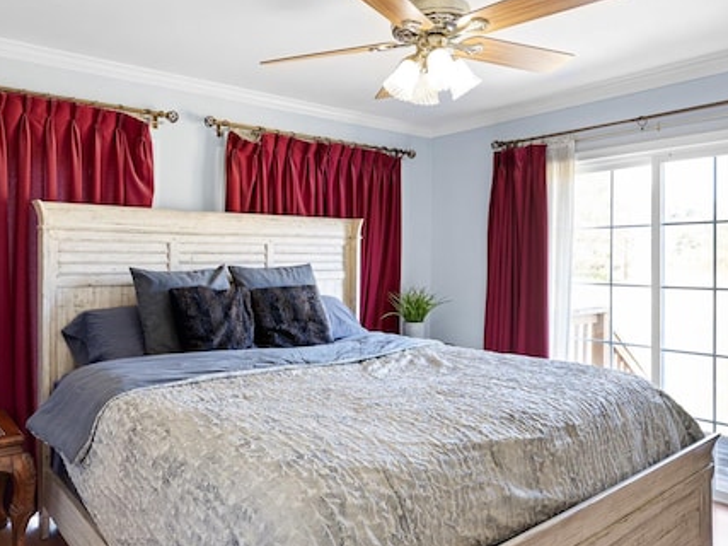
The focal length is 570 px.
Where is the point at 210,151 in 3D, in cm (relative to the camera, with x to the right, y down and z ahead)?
(-99, -78, 353)

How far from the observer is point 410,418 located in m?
1.74

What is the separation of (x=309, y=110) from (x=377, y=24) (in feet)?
4.69

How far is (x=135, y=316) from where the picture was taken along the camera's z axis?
9.06ft

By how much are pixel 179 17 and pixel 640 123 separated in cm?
275

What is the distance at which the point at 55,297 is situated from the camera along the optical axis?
2.71 meters

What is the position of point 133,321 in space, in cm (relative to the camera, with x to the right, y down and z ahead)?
(-115, 24, 273)

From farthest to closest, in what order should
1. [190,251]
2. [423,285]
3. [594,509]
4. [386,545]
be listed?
[423,285] → [190,251] → [594,509] → [386,545]

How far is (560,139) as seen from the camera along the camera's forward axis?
3.94 m

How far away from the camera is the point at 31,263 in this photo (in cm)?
275

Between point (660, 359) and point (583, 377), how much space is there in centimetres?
162

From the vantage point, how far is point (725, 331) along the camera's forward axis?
3.42 meters

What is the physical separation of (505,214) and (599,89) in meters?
0.99

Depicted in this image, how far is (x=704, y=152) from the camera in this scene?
3.46m

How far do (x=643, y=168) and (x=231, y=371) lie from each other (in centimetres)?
292

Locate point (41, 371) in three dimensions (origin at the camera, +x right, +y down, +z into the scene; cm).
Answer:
(-159, 49, 266)

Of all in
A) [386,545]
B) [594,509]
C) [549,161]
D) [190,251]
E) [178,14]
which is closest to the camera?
[386,545]

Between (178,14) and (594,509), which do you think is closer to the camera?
(594,509)

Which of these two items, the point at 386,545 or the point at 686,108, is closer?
the point at 386,545

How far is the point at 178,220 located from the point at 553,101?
103 inches

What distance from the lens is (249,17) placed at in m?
2.52

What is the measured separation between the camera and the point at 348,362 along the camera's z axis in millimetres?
2589
